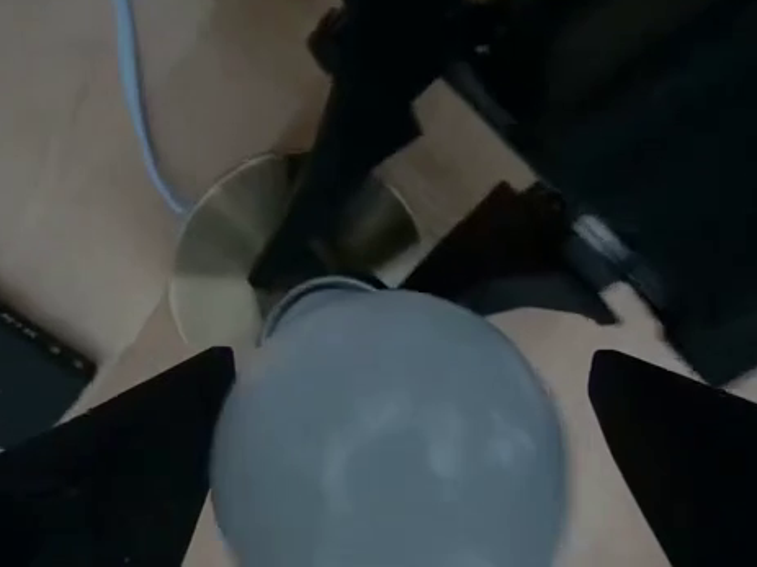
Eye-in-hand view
What is the separation between the fingertips and the lightbulb at 386,420, in centimeters? Roughly is fine. Just the number.
Answer:
4
